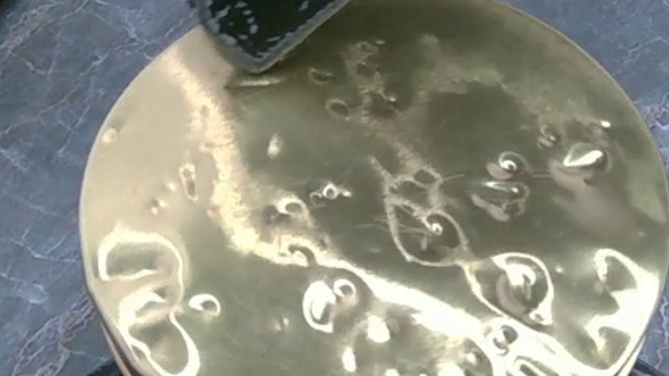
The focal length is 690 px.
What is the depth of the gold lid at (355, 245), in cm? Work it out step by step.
Physical span: about 7.7 cm
Edges: (100, 312), (662, 165)
Span in pixels = sqrt((662 - 100)^2 + (312 - 165)^2) = 581 px
Depth = focal length * physical span / span in pixels = 690 * 7.7 / 581 = 9.1 cm
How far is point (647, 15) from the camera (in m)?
0.206
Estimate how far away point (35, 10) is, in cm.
20.7
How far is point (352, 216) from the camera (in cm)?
9.0
